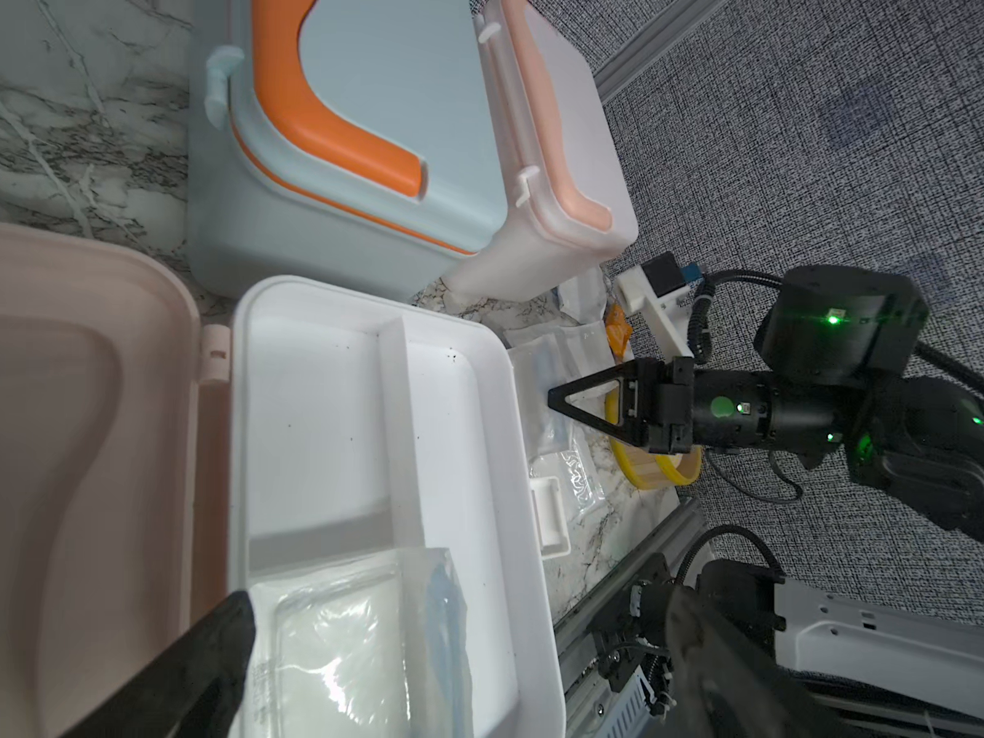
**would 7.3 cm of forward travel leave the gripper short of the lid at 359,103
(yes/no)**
Yes.

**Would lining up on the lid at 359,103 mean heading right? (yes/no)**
No.

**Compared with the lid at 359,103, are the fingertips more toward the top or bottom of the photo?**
Bottom.

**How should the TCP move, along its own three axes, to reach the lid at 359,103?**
4.2 cm to the left, 10.7 cm up, 15.6 cm forward.

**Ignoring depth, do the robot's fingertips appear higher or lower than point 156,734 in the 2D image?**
Higher.

